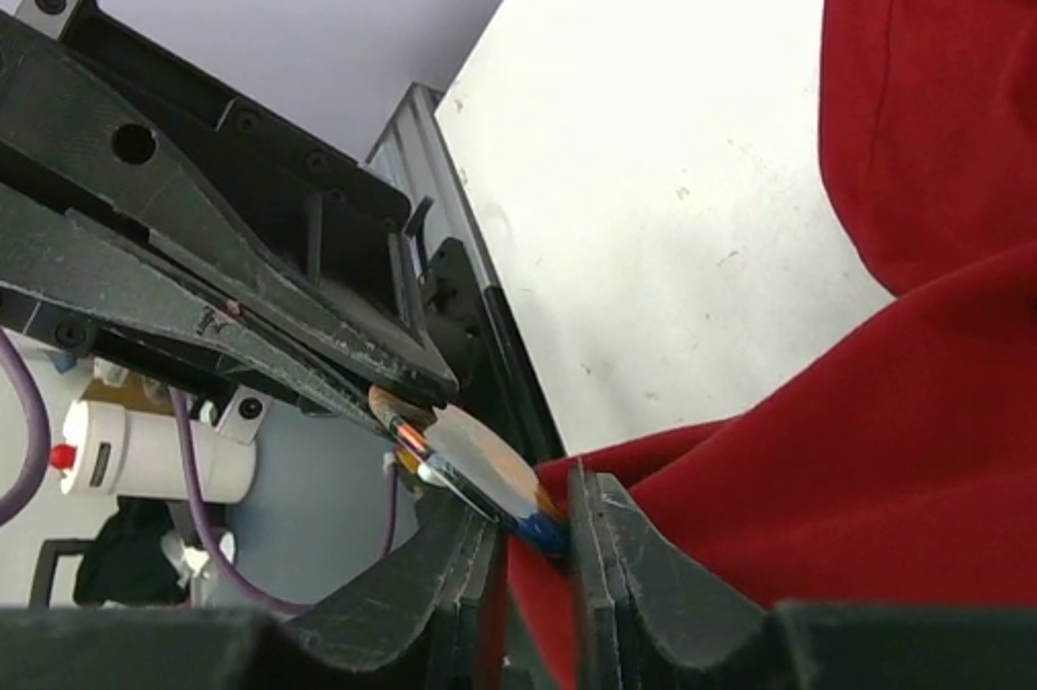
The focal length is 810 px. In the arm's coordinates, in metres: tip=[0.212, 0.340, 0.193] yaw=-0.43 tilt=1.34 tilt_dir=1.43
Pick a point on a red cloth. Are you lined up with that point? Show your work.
Red cloth: at (992, 447)
Spot straight below the gripper: (524, 452)
Offset right in the picture ~ 0.017 m
Offset up in the picture ~ 0.022 m
Picture right, in the arm's axes = (cos(yaw), sin(yaw)) = (cos(-0.43), sin(-0.43)) = (0.909, -0.417)
Picture up, in the arm's axes = (-sin(yaw), cos(yaw)) = (0.417, 0.909)
Move = offset right * picture right + offset up * picture up = 0.017 * (0.909, -0.417) + 0.022 * (0.417, 0.909) = (0.025, 0.013) m
New position = tip + move = (0.212, 0.340) + (0.025, 0.013) = (0.237, 0.353) m
Distance to move = sqrt(0.025**2 + 0.013**2) = 0.028 m
Lined up (within 0.02 m)? 0.028 >= 0.02, so no
